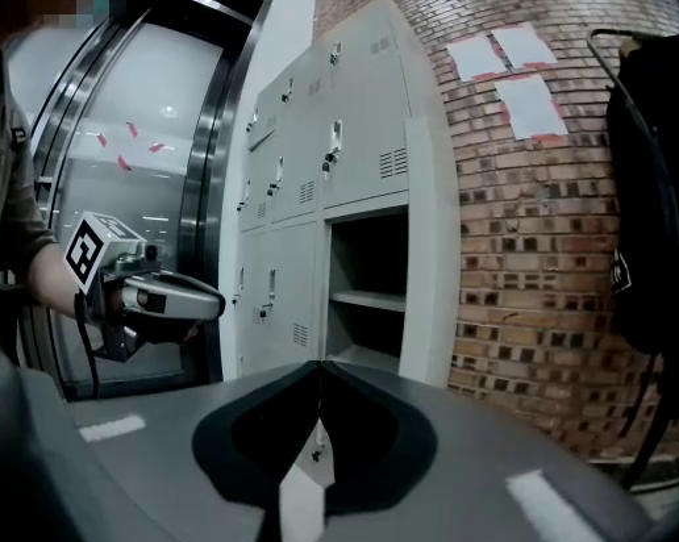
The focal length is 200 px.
true distance the spot at pixel (242, 265) to the spot at pixel (155, 182): 68.4 cm
the spot at pixel (337, 245) observed depth: 57.7 cm
est. distance the spot at pixel (280, 141) to the spot at pixel (174, 180): 67.2 cm
more remote of the spot at pixel (273, 313) and the spot at pixel (242, 265): the spot at pixel (242, 265)
